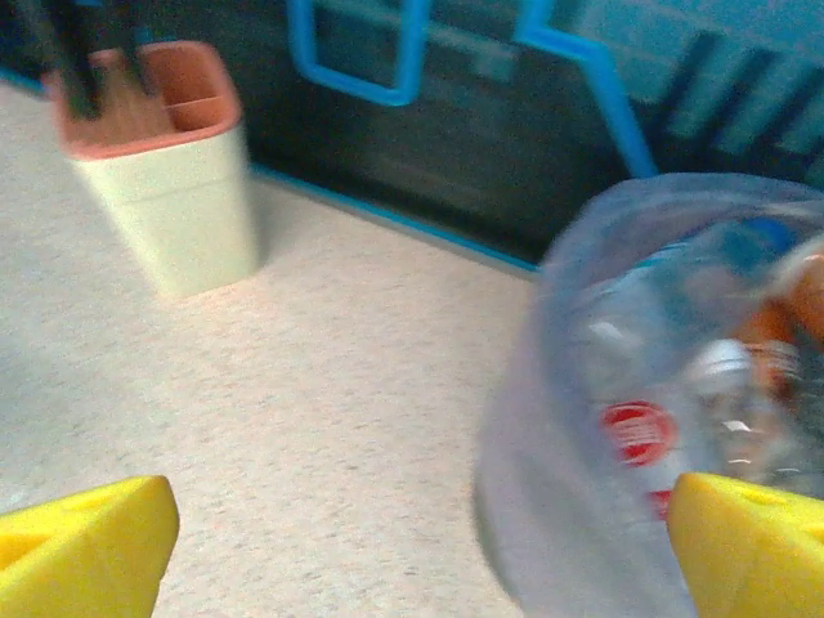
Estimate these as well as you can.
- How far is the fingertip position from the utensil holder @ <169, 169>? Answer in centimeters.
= 39
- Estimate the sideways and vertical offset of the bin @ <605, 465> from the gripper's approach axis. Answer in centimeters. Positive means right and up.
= 7, -7
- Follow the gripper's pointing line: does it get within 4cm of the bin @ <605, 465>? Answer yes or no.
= No.
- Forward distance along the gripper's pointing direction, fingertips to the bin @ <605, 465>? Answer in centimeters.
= 8
